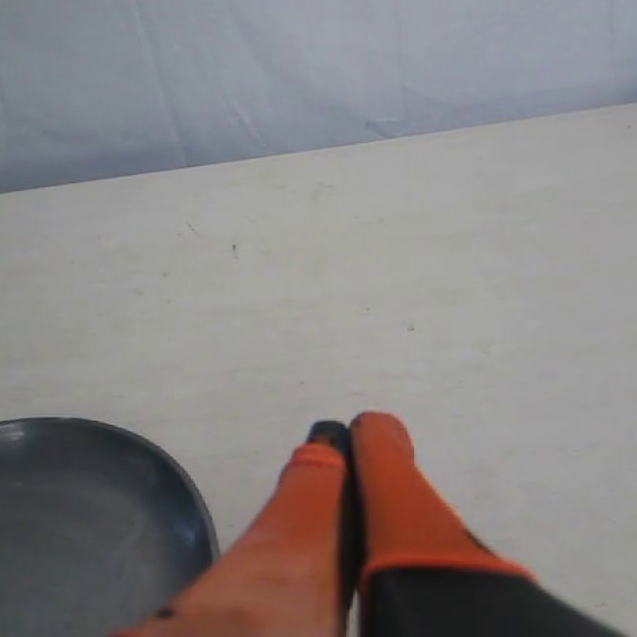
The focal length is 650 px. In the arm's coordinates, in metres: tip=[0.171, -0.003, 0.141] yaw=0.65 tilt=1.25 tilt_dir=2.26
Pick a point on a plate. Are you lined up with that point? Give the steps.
Plate: pixel (120, 518)
Going straight down, the gripper lands: below the image
Gap right in the image: about -0.128 m
Gap up in the image: about 0.114 m
Image right, in the arm's axes = (cos(yaw), sin(yaw)) = (cos(0.65), sin(0.65)) = (0.796, 0.605)
Image up, in the arm's axes = (-sin(yaw), cos(yaw)) = (-0.605, 0.796)
Move = gap right * image right + gap up * image up = -0.128 * (0.796, 0.605) + 0.114 * (-0.605, 0.796) = (-0.171, 0.013) m
Target = tip + move = (0.171, -0.003) + (-0.171, 0.013) = (0.000, 0.010) m
Length of the move = sqrt((-0.171)^2 + 0.013^2) = 0.171 m
Lined up (within 0.02 m)? 0.171 >= 0.02, so no
